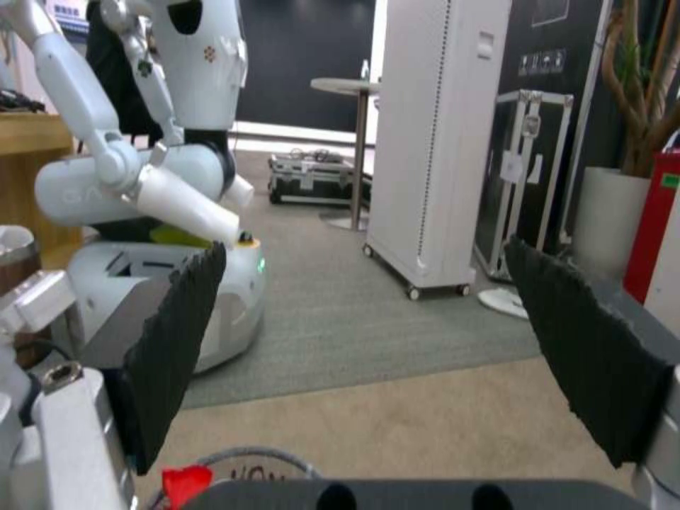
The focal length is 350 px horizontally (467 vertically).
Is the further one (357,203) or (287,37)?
(287,37)

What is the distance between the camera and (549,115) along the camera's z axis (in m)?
1.615

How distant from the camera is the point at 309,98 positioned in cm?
584.8

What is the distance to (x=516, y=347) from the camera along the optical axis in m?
1.260

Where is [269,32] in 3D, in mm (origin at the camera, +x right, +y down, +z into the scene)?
(-1186, -2747, 5639)

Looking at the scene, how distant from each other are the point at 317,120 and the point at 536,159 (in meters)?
4.706

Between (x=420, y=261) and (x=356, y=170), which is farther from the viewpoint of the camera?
(x=356, y=170)

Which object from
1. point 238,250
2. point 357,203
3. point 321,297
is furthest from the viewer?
point 357,203

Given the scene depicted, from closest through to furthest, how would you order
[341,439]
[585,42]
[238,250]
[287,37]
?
1. [341,439]
2. [238,250]
3. [585,42]
4. [287,37]

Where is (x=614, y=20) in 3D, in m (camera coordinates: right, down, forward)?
(1.313, -0.851, 1.667)

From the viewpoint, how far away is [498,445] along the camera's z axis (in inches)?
33.64

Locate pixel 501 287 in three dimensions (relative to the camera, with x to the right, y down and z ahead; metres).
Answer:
(0.789, 0.116, 1.707)

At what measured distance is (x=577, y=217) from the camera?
180.0 cm

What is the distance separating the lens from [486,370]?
1122 mm

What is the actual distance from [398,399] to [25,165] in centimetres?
143.7

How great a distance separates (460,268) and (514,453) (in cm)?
78.5

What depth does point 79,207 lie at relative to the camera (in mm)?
943

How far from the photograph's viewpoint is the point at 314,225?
7.709ft

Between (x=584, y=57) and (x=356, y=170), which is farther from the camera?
(x=356, y=170)

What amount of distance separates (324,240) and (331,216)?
1.708ft

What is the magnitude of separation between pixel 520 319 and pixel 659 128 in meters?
0.929

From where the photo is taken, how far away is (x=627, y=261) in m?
1.597

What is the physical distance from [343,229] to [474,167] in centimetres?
106.5
